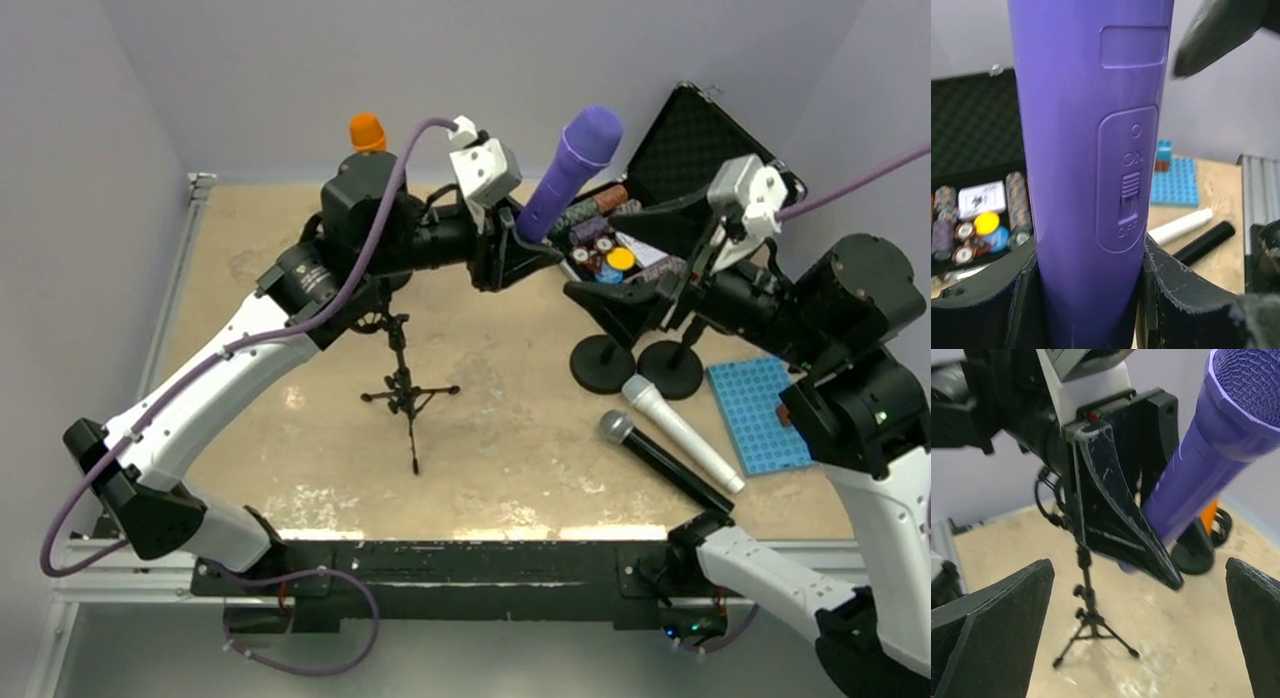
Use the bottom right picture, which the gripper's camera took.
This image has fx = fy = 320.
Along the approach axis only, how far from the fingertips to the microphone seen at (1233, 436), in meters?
Depth-wise, along the approach, the microphone seen at (1233, 436) lies in front of the fingers by 0.028 meters.
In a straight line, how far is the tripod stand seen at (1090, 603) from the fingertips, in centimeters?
Distance from the claw tips to the tripod stand seen at (1090, 603) is estimated at 40.6 centimeters.
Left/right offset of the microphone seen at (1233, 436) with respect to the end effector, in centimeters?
The left/right displacement of the microphone seen at (1233, 436) relative to the tool tip is 3.9 centimeters to the right.
